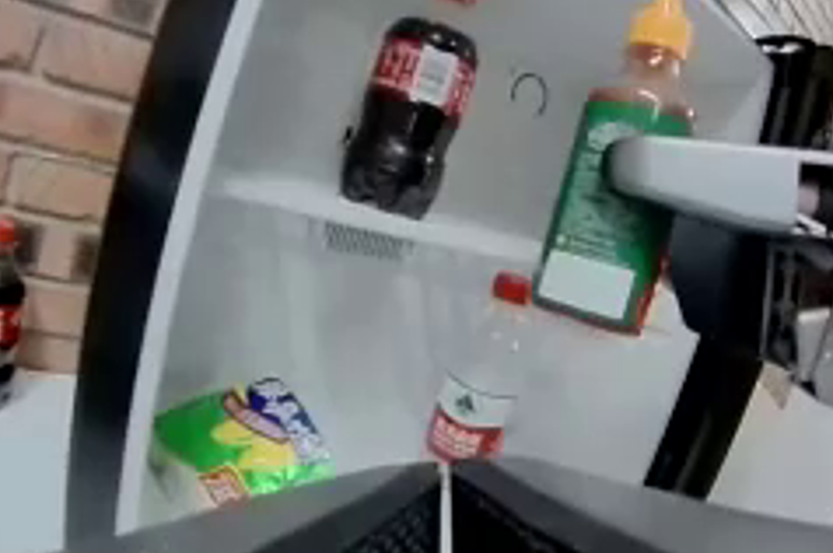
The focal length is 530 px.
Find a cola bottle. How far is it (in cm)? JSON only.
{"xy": [411, 92], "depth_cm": 30.2}
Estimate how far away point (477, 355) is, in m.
0.400
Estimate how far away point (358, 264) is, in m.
0.404
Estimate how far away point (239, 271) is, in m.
0.355
